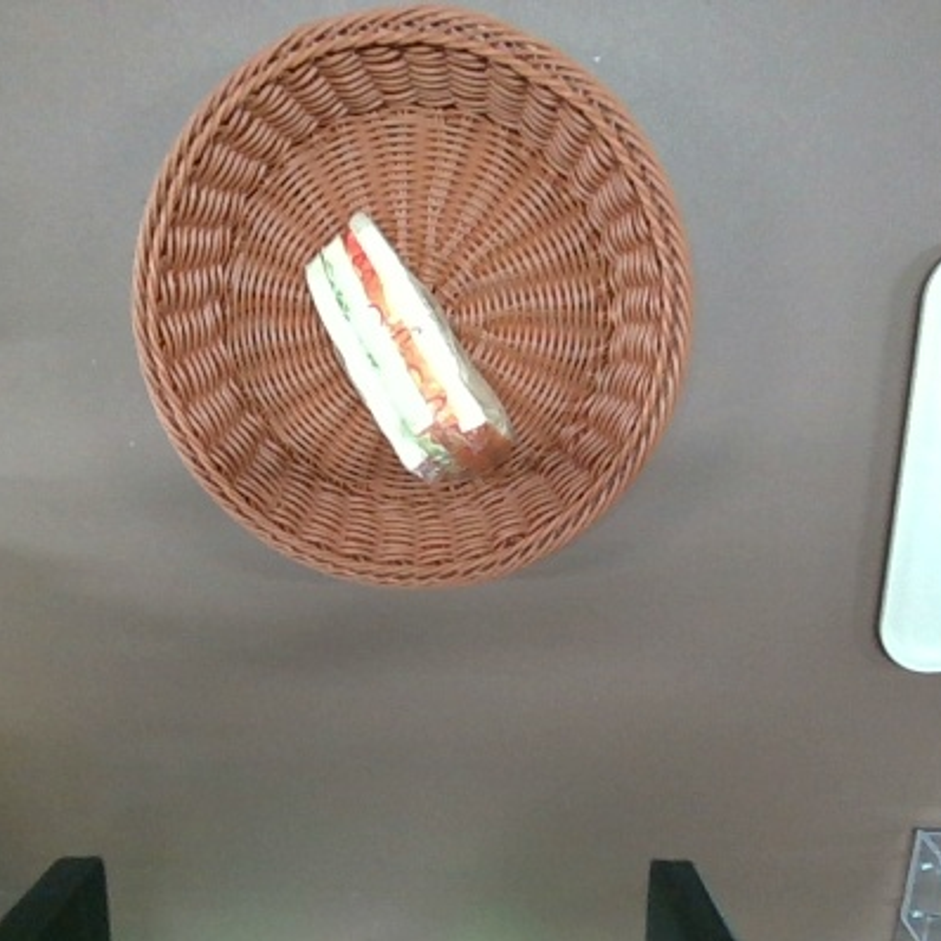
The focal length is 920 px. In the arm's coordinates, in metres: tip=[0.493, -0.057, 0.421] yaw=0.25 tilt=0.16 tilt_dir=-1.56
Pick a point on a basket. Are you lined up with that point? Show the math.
Basket: at (511, 183)
Spot straight below the gripper: (453, 450)
Error right in the picture ~ 0.033 m
Error up in the picture ~ 0.149 m
Picture right, in the arm's axes = (cos(yaw), sin(yaw)) = (cos(0.25), sin(0.25)) = (0.969, 0.247)
Picture up, in the arm's axes = (-sin(yaw), cos(yaw)) = (-0.247, 0.969)
Move = error right * picture right + error up * picture up = 0.033 * (0.969, 0.247) + 0.149 * (-0.247, 0.969) = (-0.005, 0.153) m
New position = tip + move = (0.493, -0.057) + (-0.005, 0.153) = (0.488, 0.096) m
Distance to move = sqrt((-0.005)**2 + 0.153**2) = 0.153 m
Lined up (within 0.02 m)? 0.153 >= 0.02, so no
